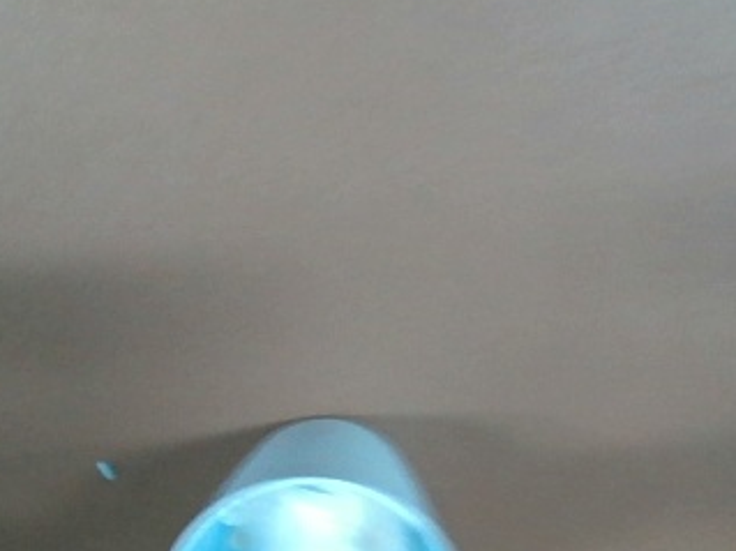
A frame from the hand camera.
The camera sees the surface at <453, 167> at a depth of 287 mm.
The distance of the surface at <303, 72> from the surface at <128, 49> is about 54 mm.
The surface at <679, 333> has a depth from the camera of 293 mm.
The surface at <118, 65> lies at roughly 284 mm from the camera.
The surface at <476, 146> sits 285 mm from the camera.
